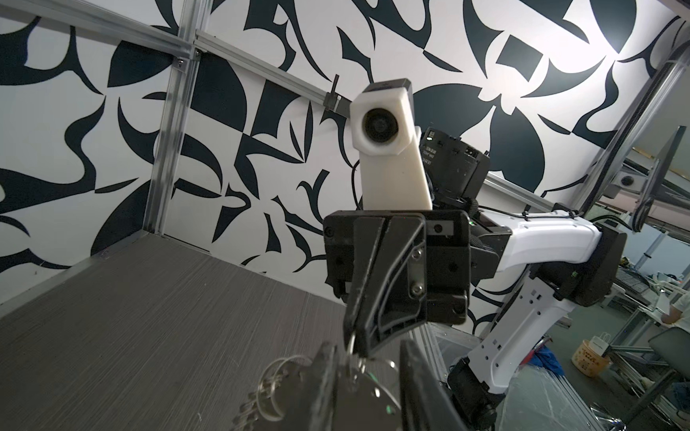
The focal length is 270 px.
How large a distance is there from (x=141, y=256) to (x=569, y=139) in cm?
104.9

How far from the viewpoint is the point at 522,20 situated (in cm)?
54.5

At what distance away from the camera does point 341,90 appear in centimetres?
61.9

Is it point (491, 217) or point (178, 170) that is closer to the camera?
point (491, 217)

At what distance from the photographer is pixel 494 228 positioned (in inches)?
11.18

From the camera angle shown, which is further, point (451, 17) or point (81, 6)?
point (451, 17)

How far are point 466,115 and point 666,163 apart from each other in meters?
0.420

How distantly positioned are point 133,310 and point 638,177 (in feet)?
3.659

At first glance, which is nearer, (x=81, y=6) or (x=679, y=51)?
(x=81, y=6)

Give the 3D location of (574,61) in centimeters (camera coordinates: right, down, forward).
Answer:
(54.1, -33.9, 56.3)

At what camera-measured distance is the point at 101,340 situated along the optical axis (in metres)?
0.449

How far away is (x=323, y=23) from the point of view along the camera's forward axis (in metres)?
0.578

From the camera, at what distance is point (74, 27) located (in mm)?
400

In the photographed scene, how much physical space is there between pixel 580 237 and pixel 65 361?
718mm

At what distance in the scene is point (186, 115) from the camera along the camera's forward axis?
657 millimetres

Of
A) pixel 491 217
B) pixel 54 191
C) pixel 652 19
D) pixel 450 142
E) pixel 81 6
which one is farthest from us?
pixel 652 19

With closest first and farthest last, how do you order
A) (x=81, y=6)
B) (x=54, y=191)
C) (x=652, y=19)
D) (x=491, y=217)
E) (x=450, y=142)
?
(x=450, y=142), (x=491, y=217), (x=81, y=6), (x=54, y=191), (x=652, y=19)

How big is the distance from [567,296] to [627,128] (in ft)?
1.733

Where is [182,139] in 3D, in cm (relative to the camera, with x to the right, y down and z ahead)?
(-39.3, -17.7, 67.7)

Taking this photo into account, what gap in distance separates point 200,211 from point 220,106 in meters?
0.266

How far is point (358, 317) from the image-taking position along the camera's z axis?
11.2 centimetres

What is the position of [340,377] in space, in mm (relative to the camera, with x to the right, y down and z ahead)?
(-1, 57, 103)

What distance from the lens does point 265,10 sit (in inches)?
22.75
